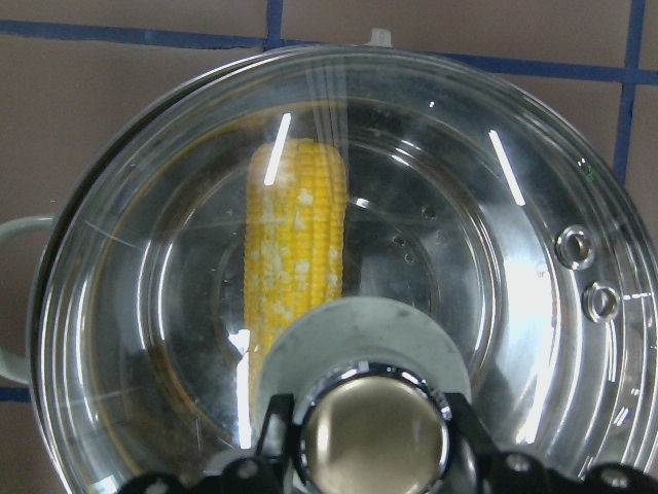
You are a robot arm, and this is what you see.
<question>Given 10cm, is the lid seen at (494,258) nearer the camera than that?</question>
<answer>no</answer>
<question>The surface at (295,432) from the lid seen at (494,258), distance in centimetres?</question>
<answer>About 13.6cm apart.</answer>
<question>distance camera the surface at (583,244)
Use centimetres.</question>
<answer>It's 19.2cm away.</answer>
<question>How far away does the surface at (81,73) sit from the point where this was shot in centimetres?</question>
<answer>I'd say 30.2cm.</answer>
